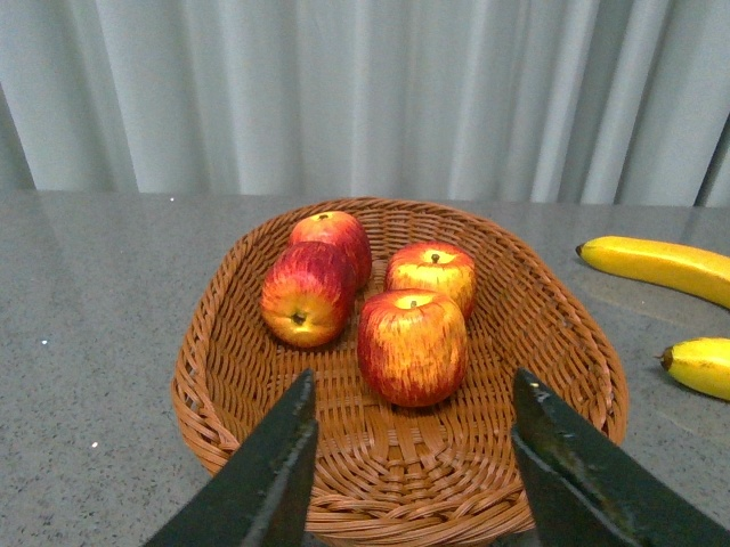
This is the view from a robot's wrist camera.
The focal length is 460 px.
> vertical gripper-frame offset to the apple basket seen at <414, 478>? No need to be exact.
14 centimeters down
> How far must the arm move sideways so the gripper is aligned with the banana seen at <698, 361>? No need to be exact.
22 centimeters to the right
> does the glossy red-and-yellow apple seen at <338, 228> fall within 40 centimeters of gripper tips
True or false?
true
> Estimate depth: the apple basket. No need to be exact.
24 centimeters
> If the gripper moves 7 centimeters in the direction it points, is it still short of the banana seen at <698, 361>, or not? True or false?
true
